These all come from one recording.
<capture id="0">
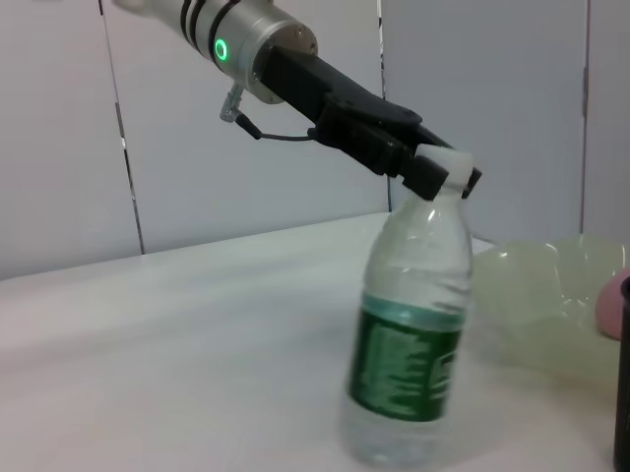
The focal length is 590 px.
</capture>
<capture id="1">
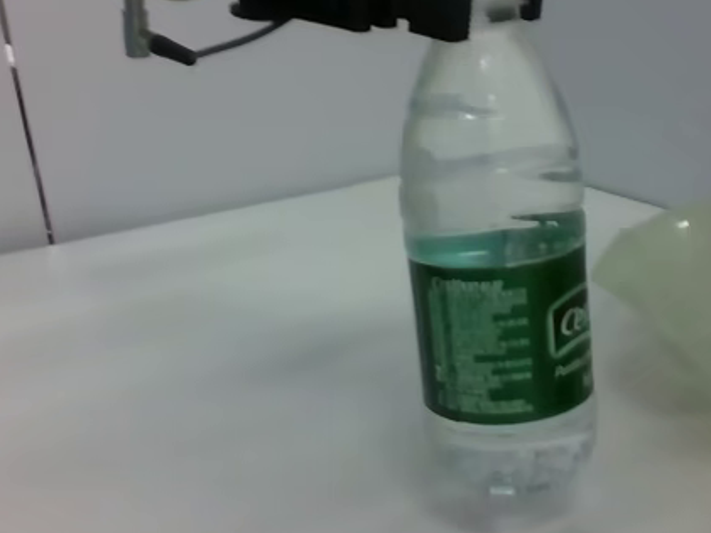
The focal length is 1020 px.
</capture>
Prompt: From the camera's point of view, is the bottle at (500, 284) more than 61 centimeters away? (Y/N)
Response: N

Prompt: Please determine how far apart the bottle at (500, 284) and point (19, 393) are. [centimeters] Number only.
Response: 31.8

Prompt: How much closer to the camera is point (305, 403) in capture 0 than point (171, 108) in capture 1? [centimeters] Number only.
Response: 43.2

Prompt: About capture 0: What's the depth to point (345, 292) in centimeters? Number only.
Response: 63.5

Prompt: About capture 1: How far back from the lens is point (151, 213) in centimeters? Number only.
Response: 87.1

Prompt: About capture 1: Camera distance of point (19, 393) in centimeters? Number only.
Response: 54.6

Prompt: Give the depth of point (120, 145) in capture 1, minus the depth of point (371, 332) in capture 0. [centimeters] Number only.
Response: 51.2

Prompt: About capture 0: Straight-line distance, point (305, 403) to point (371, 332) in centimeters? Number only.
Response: 11.4

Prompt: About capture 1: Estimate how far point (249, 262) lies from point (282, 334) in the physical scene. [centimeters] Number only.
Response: 15.6

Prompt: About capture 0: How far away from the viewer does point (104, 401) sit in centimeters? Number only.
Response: 44.7

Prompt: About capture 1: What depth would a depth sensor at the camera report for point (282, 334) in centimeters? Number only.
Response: 58.4

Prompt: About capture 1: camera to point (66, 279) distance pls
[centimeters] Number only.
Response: 73.5

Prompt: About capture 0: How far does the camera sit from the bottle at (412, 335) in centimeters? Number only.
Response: 32.5

